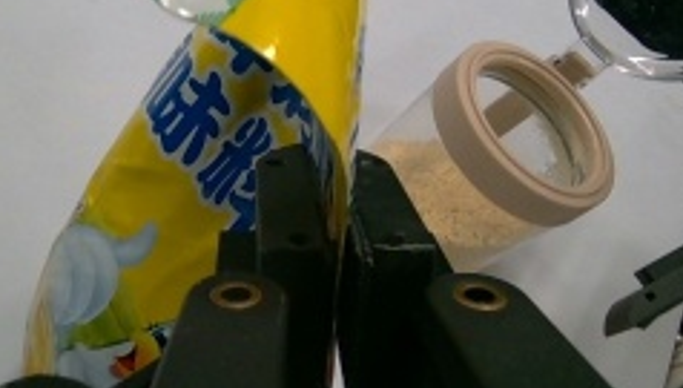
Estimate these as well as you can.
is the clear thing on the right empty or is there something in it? partly filled with tan powder
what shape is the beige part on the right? round, like a ring
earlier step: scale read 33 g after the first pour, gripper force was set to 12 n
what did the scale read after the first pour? the scale read 33 g after the first pour.
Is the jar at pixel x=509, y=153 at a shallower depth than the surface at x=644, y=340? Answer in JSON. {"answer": true}
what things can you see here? yellow bag, jar with a beige lid, black gripper, clear rims at the top edge
